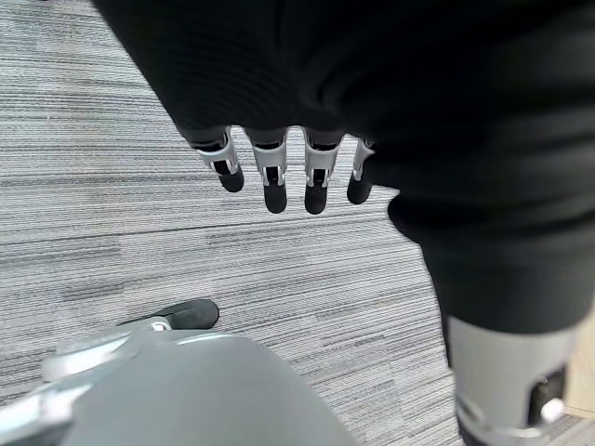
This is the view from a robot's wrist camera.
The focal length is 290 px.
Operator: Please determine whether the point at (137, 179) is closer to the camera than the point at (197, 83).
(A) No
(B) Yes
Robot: A
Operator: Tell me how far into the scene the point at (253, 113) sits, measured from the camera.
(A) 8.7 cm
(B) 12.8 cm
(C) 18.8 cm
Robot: A
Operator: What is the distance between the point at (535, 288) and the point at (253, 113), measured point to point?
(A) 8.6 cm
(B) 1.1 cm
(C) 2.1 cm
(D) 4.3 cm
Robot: A
